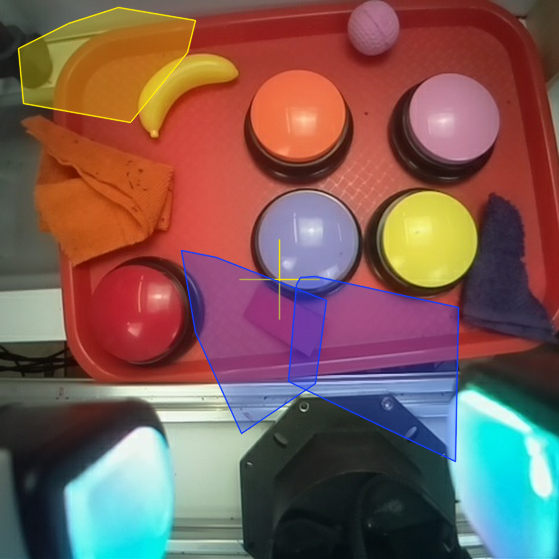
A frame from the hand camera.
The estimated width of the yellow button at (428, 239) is 7.2 cm.
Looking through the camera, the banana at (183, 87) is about 29.8 cm away.
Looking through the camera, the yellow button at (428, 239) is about 27.4 cm away.
